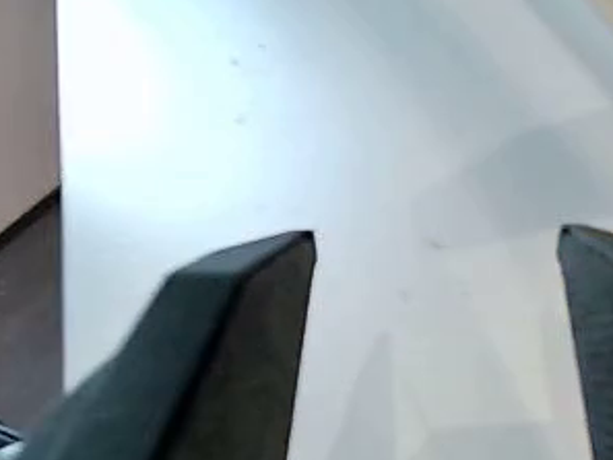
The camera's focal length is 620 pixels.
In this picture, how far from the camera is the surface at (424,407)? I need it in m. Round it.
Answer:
I'd say 0.13 meters.
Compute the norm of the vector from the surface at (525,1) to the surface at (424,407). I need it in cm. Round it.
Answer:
My estimate is 13 centimeters.
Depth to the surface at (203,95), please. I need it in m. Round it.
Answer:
Maybe 0.28 meters.
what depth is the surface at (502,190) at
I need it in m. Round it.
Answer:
About 0.15 meters from the camera.
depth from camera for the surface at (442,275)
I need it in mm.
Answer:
Roughly 150 millimeters from the viewpoint.
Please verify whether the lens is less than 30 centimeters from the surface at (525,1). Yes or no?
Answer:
Yes.
